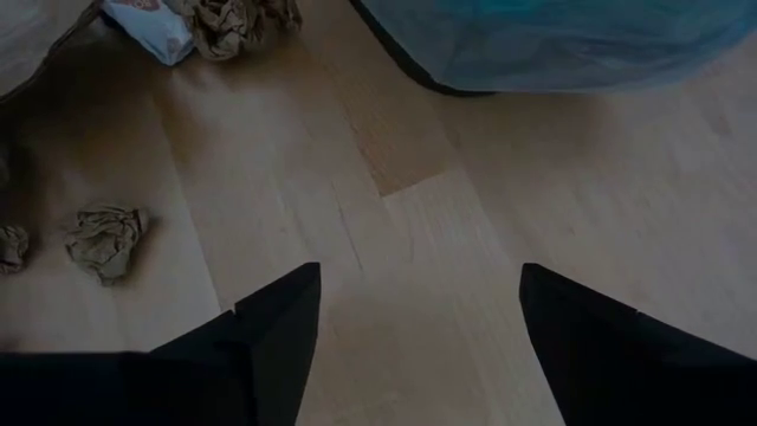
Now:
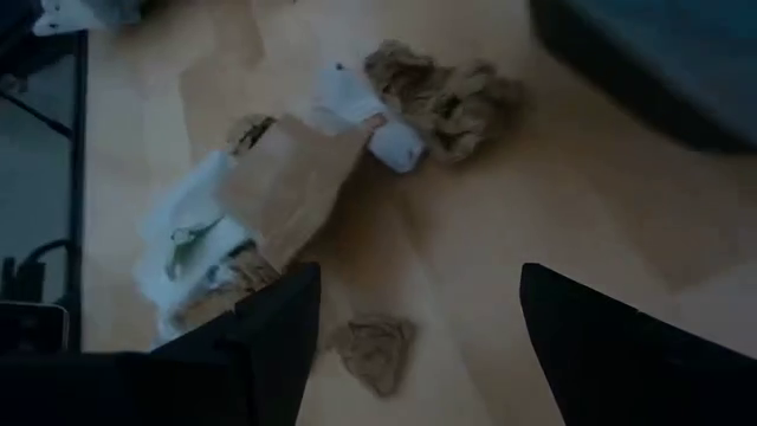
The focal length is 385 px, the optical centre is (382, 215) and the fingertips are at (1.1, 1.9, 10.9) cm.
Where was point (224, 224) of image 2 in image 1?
out of view
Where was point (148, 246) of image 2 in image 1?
out of view
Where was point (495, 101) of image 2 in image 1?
[266, 6]
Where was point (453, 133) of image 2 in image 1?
[217, 27]
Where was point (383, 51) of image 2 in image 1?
out of view
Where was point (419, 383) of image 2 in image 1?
[154, 278]
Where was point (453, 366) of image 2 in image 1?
[195, 264]
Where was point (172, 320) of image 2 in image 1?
out of view
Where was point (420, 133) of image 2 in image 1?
[185, 23]
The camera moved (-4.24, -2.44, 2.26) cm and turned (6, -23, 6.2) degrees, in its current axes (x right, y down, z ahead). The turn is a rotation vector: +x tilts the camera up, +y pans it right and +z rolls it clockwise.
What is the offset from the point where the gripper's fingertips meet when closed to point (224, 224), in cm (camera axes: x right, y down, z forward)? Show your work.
Same point in image 1: out of view, so can't triangulate
Depth ≈ 22.5 cm
Right of the camera = (x − centre x) × depth ÷ focal length = (224 − 382) × 22.5 ÷ 385 = -9.2 cm
Down from the camera = (y − centre y) × depth ÷ focal length = (224 − 215) × 22.5 ÷ 385 = 0.5 cm
From the fingertips = (right, down, depth) − fingertips = (-9.2, 0.5, 22.5) − (1.1, 1.9, 10.9) = (-10.3, -1.4, 11.6) cm
Between the fingers? no
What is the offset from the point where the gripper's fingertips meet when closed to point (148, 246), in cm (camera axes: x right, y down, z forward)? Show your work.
Same point in image 1: out of view, so can't triangulate
Depth ≈ 26.6 cm
Right of the camera ≈ -16.4 cm
Down from the camera ≈ 2.2 cm
From the fingertips = (right, down, depth) − fingertips = (-16.4, 2.2, 26.6) − (1.1, 1.9, 10.9) = (-17.5, 0.3, 15.7) cm
Between the fingers? no
